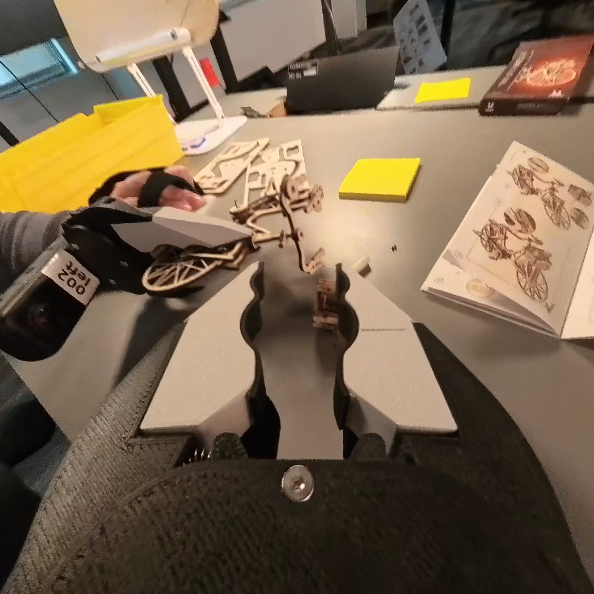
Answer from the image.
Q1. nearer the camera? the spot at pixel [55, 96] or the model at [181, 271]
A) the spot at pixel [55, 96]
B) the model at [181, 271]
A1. B

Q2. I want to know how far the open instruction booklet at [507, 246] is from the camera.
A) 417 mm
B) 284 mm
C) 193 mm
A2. C

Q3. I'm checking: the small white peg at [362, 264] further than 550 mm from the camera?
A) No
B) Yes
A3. A

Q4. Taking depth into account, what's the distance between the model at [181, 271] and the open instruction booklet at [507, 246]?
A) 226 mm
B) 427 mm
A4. A

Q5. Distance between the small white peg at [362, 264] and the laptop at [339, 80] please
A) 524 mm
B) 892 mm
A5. A

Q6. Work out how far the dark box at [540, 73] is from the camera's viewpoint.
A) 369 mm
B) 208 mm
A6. A

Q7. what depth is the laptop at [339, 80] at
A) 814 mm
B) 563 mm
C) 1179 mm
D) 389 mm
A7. B

